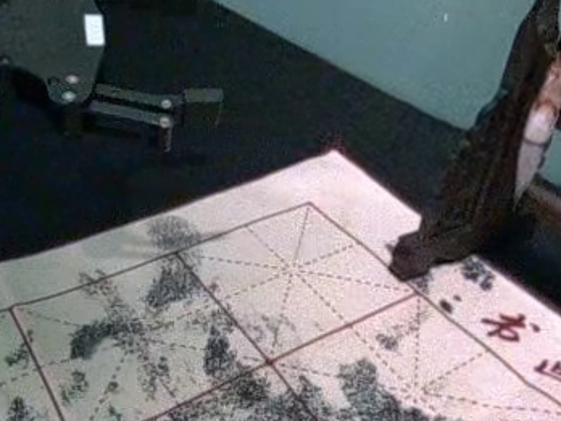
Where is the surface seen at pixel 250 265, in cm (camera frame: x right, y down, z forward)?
(-1.7, 3.2, 36.2)

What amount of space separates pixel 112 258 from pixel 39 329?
0.209ft

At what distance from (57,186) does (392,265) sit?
223 millimetres

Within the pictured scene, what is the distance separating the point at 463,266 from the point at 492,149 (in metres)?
0.073

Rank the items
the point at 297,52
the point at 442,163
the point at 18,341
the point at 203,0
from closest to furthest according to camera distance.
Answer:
the point at 18,341 → the point at 442,163 → the point at 297,52 → the point at 203,0

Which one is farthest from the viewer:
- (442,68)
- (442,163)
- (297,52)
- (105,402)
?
(297,52)

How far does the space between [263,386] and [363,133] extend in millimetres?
253

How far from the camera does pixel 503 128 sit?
0.325 metres

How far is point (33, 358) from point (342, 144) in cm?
27.2

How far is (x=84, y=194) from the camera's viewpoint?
1.345 feet

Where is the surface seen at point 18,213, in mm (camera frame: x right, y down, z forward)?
(-164, 2, 388)

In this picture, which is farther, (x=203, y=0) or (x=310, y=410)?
(x=203, y=0)

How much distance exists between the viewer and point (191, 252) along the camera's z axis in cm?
36.9

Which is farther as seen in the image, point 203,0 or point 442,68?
point 203,0

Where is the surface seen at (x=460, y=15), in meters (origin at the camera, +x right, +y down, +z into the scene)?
(0.128, -0.139, 0.475)

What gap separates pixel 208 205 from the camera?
16.03 inches

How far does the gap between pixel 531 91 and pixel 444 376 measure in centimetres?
14.0

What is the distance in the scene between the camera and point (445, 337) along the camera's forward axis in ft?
1.059

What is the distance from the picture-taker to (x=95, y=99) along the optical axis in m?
0.273

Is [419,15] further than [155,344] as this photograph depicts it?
Yes

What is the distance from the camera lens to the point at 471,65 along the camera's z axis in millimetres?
478

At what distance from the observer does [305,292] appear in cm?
34.4

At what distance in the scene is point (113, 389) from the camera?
0.285 metres
